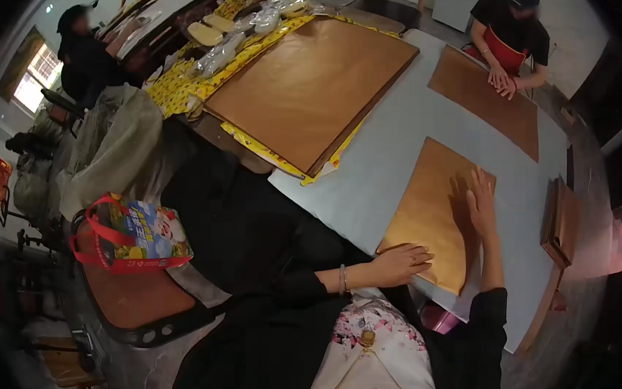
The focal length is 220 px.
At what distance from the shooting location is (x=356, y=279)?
0.406m

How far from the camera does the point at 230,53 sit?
2.312 feet

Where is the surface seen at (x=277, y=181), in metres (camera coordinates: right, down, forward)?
(-0.085, -0.034, 0.567)

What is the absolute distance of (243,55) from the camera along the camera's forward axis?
0.717 meters

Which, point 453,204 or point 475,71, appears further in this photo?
point 475,71

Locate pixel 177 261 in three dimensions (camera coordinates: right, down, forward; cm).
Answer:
(-38.9, 19.2, 54.5)

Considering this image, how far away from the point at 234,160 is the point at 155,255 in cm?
34.9

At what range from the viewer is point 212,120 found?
0.674 metres

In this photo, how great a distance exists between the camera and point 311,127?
589mm

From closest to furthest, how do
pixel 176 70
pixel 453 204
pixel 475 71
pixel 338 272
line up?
pixel 338 272 < pixel 453 204 < pixel 475 71 < pixel 176 70

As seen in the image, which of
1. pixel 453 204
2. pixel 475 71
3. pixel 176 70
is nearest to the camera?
pixel 453 204

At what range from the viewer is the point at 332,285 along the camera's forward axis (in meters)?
0.401

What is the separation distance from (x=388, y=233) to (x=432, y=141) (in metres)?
0.291

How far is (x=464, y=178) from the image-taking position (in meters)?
0.508

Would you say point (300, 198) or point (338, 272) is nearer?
point (338, 272)

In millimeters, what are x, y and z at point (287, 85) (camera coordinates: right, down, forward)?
(-74, -351, 658)

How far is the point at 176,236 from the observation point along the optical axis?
555 mm

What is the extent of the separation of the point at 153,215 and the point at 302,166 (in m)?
0.447

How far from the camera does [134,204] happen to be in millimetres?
471

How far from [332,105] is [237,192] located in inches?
14.65

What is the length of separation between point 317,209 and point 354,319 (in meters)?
0.307

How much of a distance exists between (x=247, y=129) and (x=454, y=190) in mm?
607
